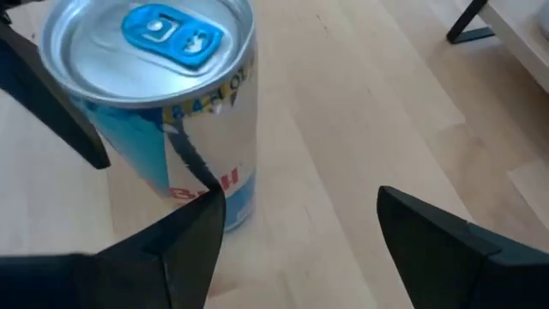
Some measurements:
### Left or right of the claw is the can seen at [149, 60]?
left

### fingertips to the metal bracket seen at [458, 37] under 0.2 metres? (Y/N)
N.

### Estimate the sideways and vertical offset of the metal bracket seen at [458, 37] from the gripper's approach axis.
Right: 0.172 metres / up: 0.067 metres.

